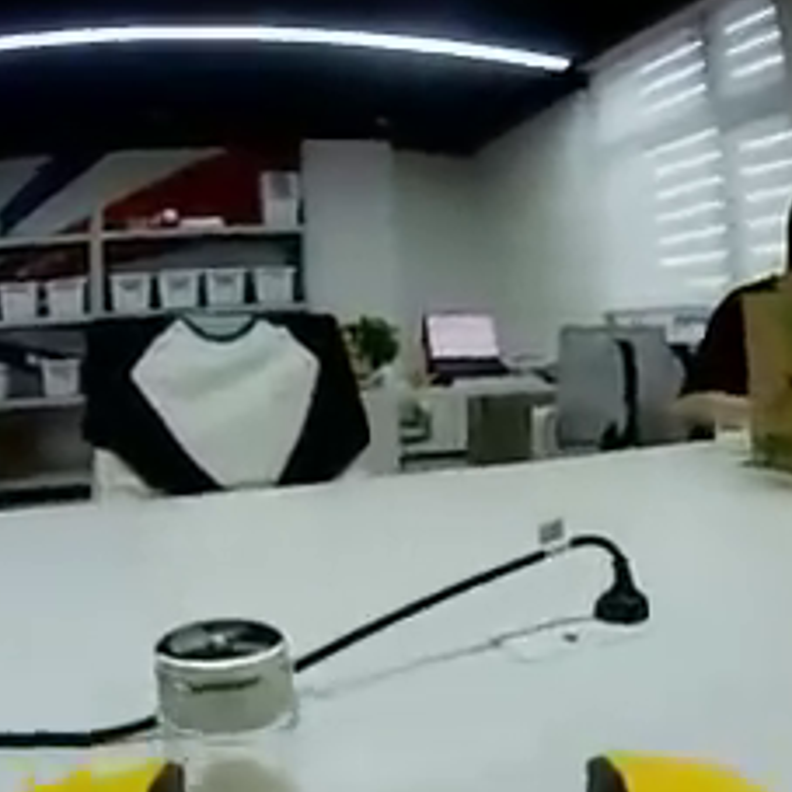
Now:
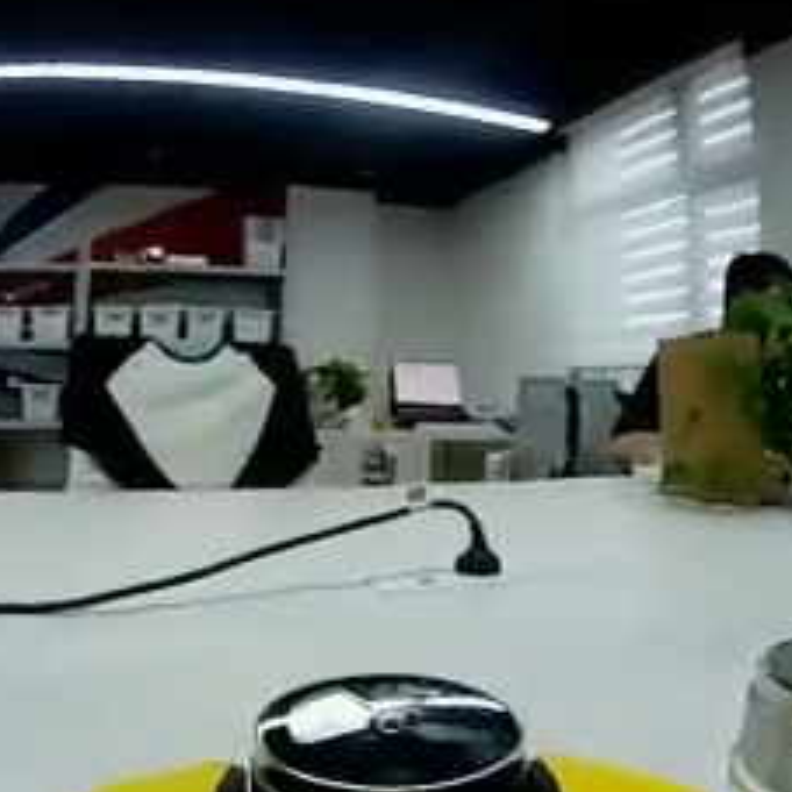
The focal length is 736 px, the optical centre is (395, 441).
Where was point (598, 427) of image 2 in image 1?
[660, 383]
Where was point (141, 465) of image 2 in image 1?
[177, 463]
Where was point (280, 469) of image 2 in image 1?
[330, 456]
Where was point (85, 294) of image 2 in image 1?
[100, 265]
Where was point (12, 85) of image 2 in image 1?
[8, 58]
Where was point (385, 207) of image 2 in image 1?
[403, 155]
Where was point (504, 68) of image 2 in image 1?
[521, 7]
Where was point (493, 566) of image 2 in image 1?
[642, 611]
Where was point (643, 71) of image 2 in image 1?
[666, 4]
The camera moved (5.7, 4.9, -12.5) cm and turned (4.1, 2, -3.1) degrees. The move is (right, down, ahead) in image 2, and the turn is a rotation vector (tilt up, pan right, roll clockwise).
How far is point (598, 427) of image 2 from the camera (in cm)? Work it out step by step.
Same point in image 1: (660, 383)
Lens distortion: too large to triangulate
Estimated depth ≈ 201.8 cm
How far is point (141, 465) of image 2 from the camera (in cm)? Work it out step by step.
Same point in image 1: (177, 463)
Lens distortion: too large to triangulate
Estimated depth ≈ 117.7 cm
